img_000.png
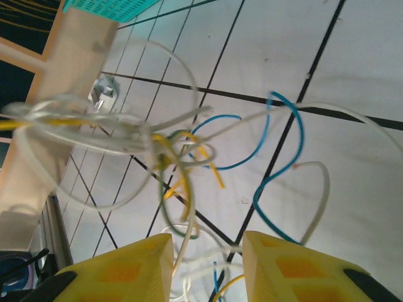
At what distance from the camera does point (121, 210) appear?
30.5 centimetres.
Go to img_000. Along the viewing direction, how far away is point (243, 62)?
20.6 centimetres.
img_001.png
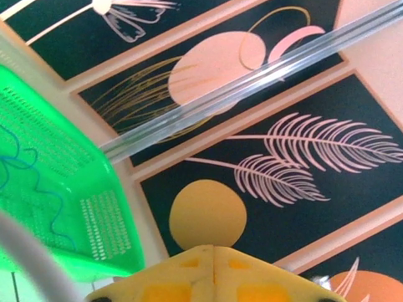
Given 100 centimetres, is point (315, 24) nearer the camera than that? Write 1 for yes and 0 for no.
1
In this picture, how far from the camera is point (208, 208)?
78.0 centimetres.
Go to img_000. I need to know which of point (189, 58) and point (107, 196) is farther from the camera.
Point (107, 196).
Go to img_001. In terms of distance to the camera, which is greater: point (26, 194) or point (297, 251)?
Point (297, 251).
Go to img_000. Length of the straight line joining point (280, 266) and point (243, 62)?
17.3 centimetres.
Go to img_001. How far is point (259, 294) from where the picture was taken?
7.3 centimetres.
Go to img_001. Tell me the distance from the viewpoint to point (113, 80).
65.8 centimetres.
